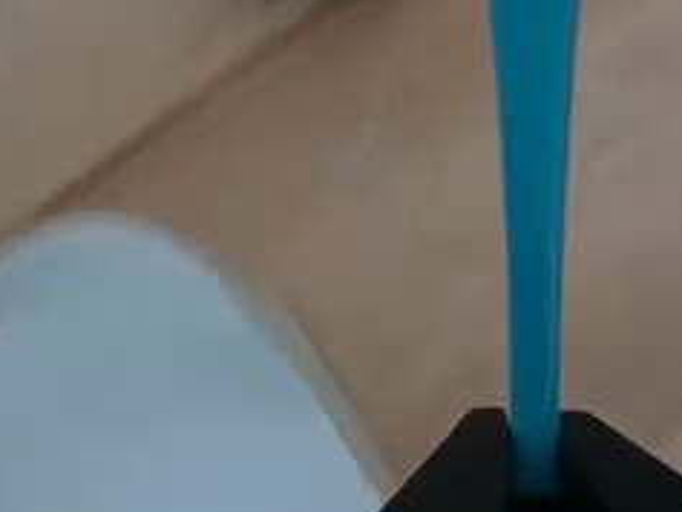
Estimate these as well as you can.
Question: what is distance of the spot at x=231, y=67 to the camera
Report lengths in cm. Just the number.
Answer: 22.9

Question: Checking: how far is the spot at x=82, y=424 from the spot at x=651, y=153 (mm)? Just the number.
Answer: 153

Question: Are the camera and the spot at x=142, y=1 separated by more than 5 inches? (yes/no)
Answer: yes

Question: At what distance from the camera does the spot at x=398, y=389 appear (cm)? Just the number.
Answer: 22.8

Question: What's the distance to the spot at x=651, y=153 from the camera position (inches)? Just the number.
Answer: 8.7

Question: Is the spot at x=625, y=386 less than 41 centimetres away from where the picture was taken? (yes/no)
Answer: yes

